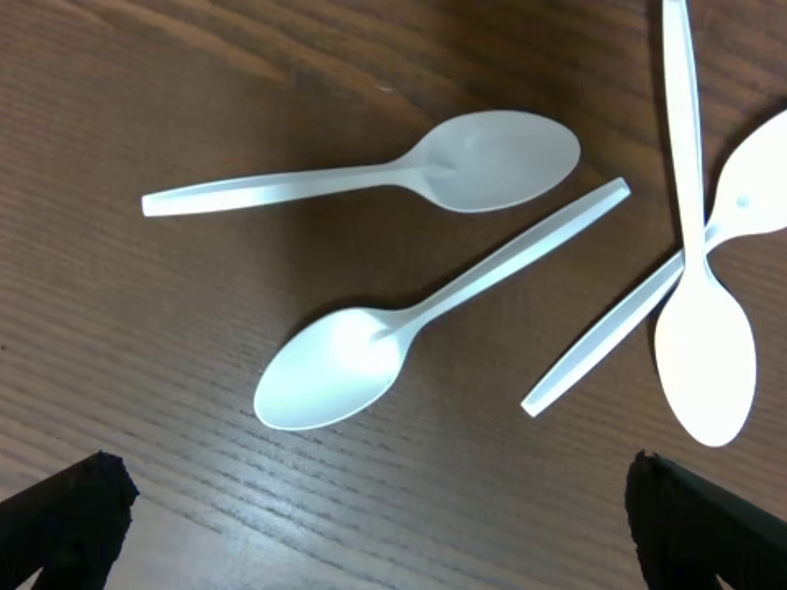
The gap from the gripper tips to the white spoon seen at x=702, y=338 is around 172 mm.
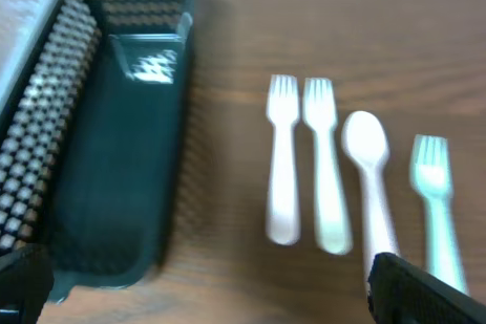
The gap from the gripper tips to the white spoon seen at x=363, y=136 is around 247 mm.
